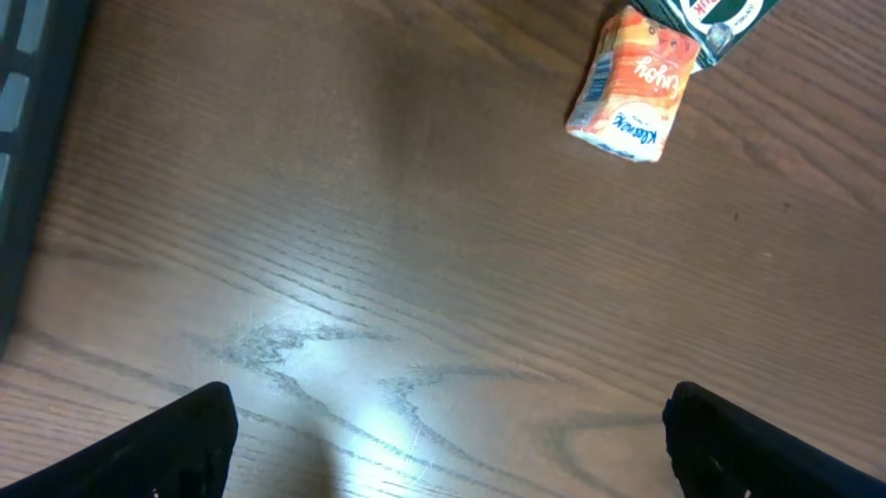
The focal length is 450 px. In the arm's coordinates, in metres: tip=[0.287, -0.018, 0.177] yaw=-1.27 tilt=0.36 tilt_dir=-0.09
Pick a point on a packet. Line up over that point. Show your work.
Packet: at (717, 21)
Spot straight below the gripper: (400, 268)
Error right in the image ≈ 0.179 m
Error up in the image ≈ 0.145 m
Image right, in the arm's axes = (cos(yaw), sin(yaw)) = (cos(-1.27), sin(-1.27)) = (0.296, -0.955)
Image up, in the arm's axes = (-sin(yaw), cos(yaw)) = (0.955, 0.296)
Move = error right × image right + error up × image up = 0.179 × (0.296, -0.955) + 0.145 × (0.955, 0.296) = (0.191, -0.128) m
Target = tip + move = (0.287, -0.018) + (0.191, -0.128) = (0.478, -0.146) m
Distance to move = √(0.191² + (-0.128)²) = 0.230 m
Already lined up (within 0.02 m)? 0.230 ≥ 0.02, so no
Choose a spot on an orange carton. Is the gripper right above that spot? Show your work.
Orange carton: at (623, 116)
Spot straight below the gripper: (400, 268)
Error right in the image ≈ 0.123 m
Error up in the image ≈ 0.091 m
Image right, in the arm's axes = (cos(yaw), sin(yaw)) = (cos(-1.27), sin(-1.27)) = (0.296, -0.955)
Image up, in the arm's axes = (-sin(yaw), cos(yaw)) = (0.955, 0.296)
Move = error right × image right + error up × image up = 0.123 × (0.296, -0.955) + 0.091 × (0.955, 0.296) = (0.123, -0.091) m
Target = tip + move = (0.287, -0.018) + (0.123, -0.091) = (0.410, -0.109) m
Distance to move = √(0.123² + (-0.091)²) = 0.153 m
Lined up (within 0.02 m)? 0.153 ≥ 0.02, so no
